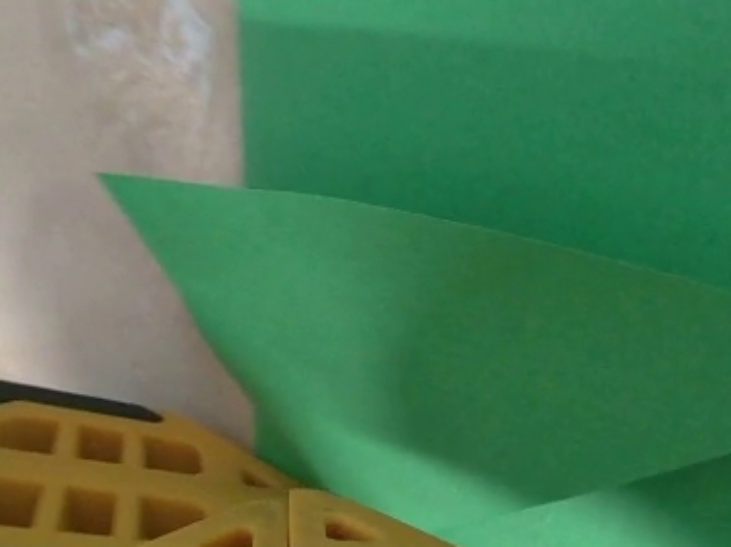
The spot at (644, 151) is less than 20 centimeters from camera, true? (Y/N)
Y

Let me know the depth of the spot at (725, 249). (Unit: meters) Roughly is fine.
It's roughly 0.08 meters from the lens.

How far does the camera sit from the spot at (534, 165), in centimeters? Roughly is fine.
9 centimeters from the camera.

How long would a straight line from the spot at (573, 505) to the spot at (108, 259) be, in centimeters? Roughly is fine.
I get 10 centimeters.

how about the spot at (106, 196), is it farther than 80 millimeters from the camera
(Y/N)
Y

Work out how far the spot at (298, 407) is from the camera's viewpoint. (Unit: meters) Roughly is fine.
0.12 meters or so.

